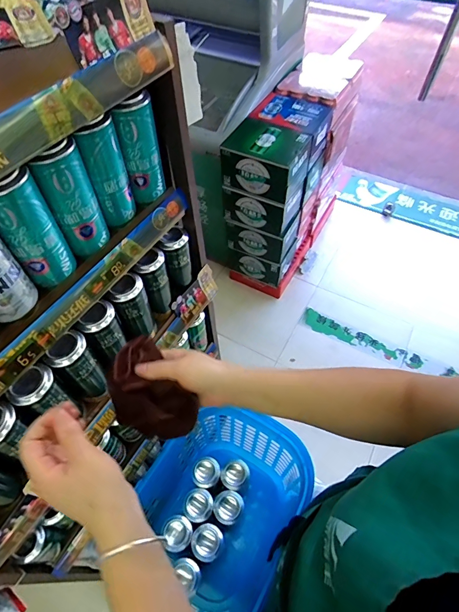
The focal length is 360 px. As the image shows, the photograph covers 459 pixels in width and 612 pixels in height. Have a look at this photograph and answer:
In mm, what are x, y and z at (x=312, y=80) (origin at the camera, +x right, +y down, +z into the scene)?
(394, -1067, 1708)

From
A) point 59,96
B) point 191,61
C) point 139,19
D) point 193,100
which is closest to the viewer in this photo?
point 59,96

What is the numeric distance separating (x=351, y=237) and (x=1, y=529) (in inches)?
85.29

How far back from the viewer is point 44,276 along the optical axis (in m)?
0.469

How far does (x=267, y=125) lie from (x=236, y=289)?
837 mm

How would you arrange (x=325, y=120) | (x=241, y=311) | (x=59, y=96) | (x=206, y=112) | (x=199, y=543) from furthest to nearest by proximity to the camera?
(x=206, y=112) > (x=241, y=311) > (x=325, y=120) > (x=199, y=543) > (x=59, y=96)

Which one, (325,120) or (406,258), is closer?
(325,120)

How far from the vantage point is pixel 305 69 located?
166.6 centimetres

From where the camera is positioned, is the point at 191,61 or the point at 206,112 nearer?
the point at 191,61

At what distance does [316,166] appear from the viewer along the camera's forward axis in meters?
1.576

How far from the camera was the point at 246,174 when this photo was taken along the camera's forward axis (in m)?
1.369

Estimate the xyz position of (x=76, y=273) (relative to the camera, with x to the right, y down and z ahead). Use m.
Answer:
(-0.217, -0.047, 0.513)

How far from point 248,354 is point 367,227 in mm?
1194

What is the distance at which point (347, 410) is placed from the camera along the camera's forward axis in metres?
0.431

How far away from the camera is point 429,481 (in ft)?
0.861

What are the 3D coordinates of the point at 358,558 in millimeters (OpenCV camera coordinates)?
(81, 159, 227)

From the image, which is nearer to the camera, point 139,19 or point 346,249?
point 139,19

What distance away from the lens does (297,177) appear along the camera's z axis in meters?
1.400

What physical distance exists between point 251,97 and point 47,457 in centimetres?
165.3

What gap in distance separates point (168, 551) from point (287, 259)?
138.8 cm

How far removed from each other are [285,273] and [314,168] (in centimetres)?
52.9

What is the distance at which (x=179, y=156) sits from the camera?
0.559 metres

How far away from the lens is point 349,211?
2.292 metres
